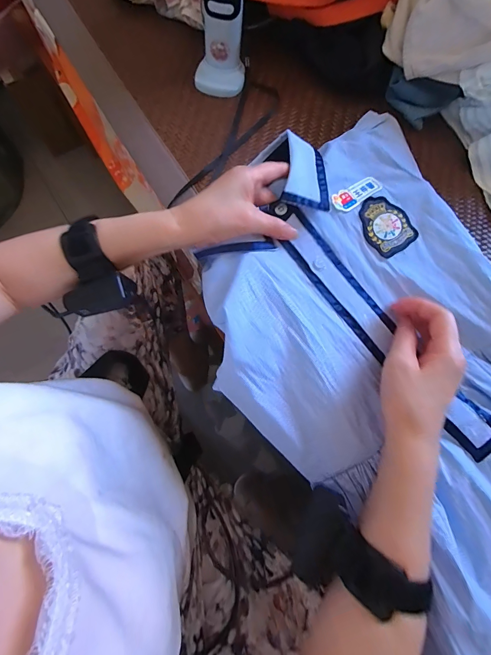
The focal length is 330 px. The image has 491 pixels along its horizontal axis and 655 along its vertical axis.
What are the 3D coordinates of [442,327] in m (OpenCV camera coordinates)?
(0.173, -0.004, 0.299)

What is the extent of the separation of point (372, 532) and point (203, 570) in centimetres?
28.7

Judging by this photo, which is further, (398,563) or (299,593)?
(299,593)

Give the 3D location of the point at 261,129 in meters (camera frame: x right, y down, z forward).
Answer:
(0.020, -0.256, 0.400)

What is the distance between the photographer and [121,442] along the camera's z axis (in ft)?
1.118

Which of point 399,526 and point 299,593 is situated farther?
point 299,593

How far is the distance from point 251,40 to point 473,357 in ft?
1.638

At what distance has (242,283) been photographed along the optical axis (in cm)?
32.2

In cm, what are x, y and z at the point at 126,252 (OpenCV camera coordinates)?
(-12.1, -7.8, 32.3)

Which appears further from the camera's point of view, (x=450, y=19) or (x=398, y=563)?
(x=450, y=19)

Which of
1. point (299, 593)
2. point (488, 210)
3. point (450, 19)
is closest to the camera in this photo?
point (450, 19)

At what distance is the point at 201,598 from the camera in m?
0.451

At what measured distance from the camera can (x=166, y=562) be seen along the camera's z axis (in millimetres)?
278

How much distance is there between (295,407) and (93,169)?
42.45 inches

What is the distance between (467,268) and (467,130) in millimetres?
195

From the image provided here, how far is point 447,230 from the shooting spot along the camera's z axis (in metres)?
0.349

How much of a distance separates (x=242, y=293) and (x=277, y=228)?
0.078m

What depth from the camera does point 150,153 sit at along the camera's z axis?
0.395 metres

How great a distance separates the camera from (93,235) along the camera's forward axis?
12.09 inches

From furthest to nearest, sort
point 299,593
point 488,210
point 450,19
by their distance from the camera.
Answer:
point 299,593 > point 488,210 > point 450,19

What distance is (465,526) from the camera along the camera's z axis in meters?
0.315

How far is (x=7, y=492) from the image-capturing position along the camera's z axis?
0.204 metres

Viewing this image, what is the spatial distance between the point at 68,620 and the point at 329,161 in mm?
419
